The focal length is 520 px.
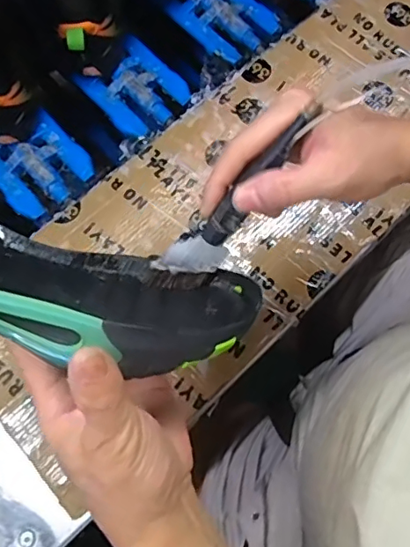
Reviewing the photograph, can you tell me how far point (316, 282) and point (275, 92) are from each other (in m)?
0.215

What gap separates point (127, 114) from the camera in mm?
609

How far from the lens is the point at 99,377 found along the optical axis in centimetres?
27.4

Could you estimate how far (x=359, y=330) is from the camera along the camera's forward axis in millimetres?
584

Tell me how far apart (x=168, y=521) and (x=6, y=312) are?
149 millimetres

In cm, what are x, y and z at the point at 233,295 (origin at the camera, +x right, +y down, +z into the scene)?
(2.1, 1.2, 36.0)

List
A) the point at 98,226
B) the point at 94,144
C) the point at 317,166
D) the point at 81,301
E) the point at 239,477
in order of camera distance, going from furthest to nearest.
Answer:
the point at 94,144 > the point at 239,477 > the point at 98,226 > the point at 81,301 > the point at 317,166

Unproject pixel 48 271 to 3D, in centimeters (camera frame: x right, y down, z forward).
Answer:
(-9.3, -0.4, 34.1)

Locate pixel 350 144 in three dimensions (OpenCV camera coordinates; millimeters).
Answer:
(86, -77, 294)

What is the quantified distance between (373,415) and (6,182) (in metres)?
0.458

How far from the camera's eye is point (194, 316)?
34.4 cm

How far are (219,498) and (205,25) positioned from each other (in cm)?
54.9

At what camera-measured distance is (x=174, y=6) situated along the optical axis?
0.642 m

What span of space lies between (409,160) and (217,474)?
0.441 m

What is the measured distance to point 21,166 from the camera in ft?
1.999

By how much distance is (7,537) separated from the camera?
19.67 inches

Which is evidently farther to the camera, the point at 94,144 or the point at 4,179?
the point at 94,144

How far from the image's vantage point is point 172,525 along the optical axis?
1.059 feet

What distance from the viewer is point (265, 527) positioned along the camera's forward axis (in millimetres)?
573

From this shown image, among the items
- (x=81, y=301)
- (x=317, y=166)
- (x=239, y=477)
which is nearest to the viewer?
(x=317, y=166)

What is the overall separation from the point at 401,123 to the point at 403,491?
0.214 m

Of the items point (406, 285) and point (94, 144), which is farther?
point (94, 144)
